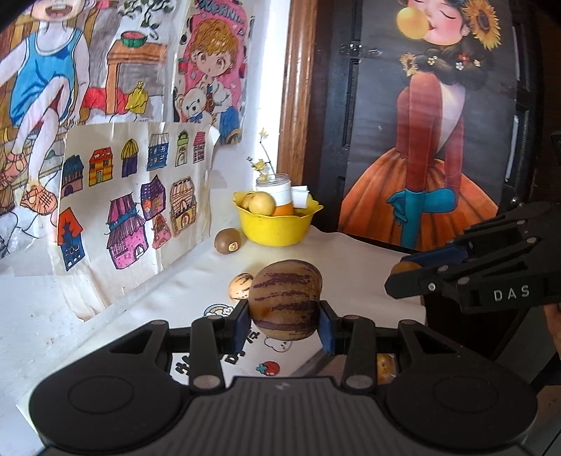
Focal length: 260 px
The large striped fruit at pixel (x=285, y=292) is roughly 0.039 m across.
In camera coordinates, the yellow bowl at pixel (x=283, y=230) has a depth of 0.582 m.
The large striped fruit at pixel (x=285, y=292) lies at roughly 0.134 m from the camera.
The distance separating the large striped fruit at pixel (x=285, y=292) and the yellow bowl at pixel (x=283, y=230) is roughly 0.451 m.
